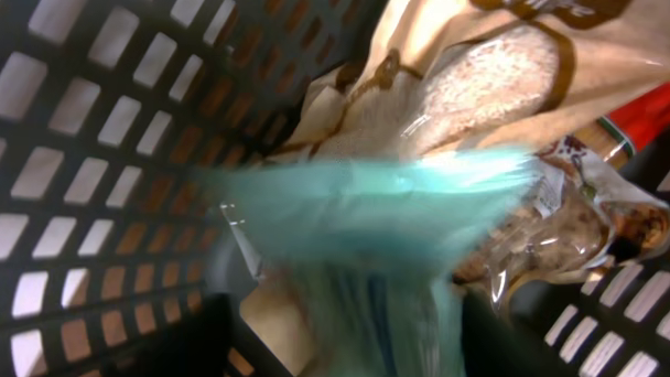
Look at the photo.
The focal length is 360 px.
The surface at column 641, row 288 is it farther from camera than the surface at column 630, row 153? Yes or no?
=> No
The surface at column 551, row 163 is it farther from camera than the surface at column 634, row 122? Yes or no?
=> No
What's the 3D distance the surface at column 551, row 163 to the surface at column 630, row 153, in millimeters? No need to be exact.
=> 76
